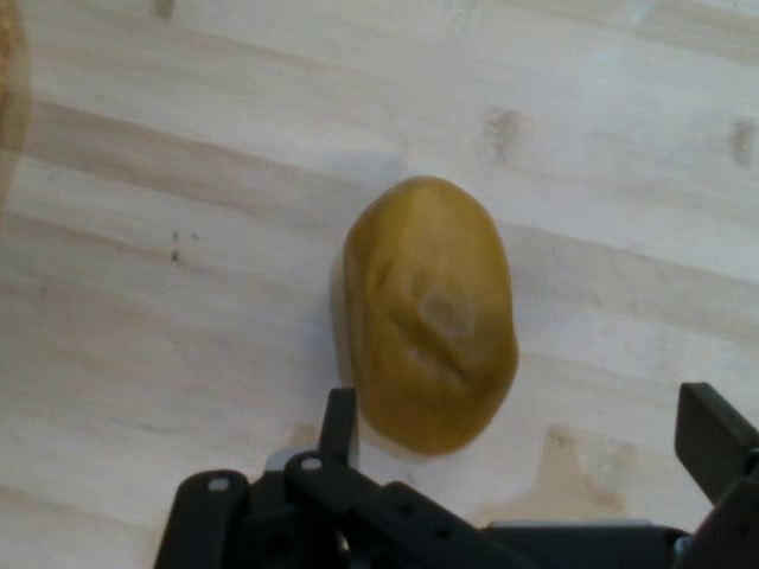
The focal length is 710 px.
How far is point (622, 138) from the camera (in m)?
0.299
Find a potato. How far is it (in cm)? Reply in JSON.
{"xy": [425, 269], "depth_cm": 22.2}
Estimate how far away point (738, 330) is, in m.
0.276
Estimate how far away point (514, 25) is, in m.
0.313
